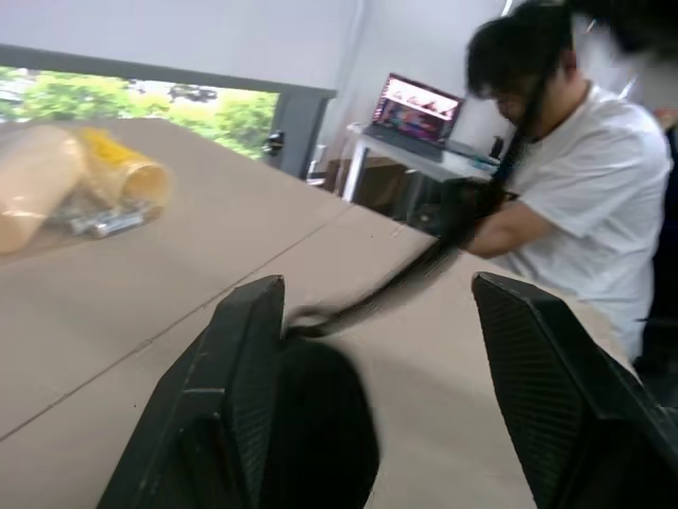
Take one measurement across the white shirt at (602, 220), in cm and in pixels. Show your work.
Actual span ≈ 27.0 cm
Edges: (526, 204), (657, 232)
Span in the image = √((657 − 526)² + (232 − 204)²) = 134 px
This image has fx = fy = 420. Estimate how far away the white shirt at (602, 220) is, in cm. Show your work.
Depth = focal length × actual span ÷ span in the image = 420 × 27.0 ÷ 134 = 84.6 cm
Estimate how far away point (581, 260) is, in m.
0.86
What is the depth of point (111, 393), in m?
0.22
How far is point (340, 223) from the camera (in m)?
0.53
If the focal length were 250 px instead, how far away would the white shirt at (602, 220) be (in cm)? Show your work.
Depth = focal length × actual span ÷ span in the image = 250 × 27.0 ÷ 134 = 50.4 cm
